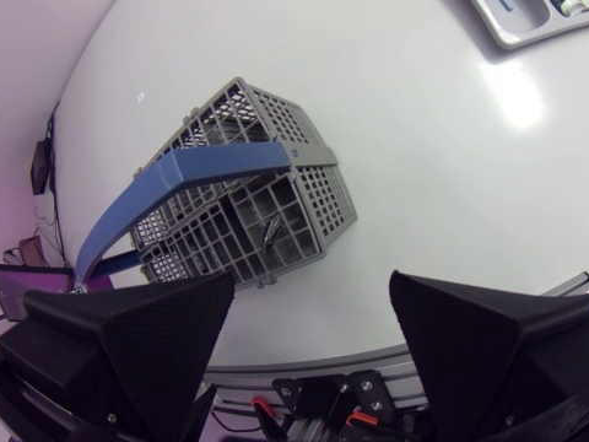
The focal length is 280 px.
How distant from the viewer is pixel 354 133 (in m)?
0.28

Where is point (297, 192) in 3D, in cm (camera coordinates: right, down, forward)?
(0.2, -1.9, 18.5)

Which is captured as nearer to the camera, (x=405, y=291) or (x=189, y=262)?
(x=405, y=291)

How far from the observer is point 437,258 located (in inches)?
10.40

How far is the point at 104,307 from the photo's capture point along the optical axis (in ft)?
0.16

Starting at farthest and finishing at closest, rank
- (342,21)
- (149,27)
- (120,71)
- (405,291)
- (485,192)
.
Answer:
(120,71), (149,27), (342,21), (485,192), (405,291)

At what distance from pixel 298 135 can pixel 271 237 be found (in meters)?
0.10

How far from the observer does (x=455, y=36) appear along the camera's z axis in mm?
203

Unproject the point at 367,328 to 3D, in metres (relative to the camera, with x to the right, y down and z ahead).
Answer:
(0.087, 0.133, 0.316)

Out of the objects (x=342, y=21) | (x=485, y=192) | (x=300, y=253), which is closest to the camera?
(x=300, y=253)

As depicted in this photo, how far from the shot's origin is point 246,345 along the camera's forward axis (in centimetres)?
41.4

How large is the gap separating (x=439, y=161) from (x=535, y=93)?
0.446 ft

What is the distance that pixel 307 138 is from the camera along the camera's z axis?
0.823ft

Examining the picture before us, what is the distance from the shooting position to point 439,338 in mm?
67

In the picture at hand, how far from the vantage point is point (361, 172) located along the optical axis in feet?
0.92

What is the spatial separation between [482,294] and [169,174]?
4.85 inches

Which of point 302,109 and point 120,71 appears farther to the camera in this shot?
point 120,71

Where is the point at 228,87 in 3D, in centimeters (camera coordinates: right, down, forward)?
(-5.1, -10.0, 19.1)

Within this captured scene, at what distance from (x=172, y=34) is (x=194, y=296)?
1.540 ft

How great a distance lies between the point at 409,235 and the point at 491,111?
15.7 centimetres

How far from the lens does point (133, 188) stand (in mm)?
121

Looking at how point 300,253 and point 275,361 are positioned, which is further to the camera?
point 275,361

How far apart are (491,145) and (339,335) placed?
0.936ft
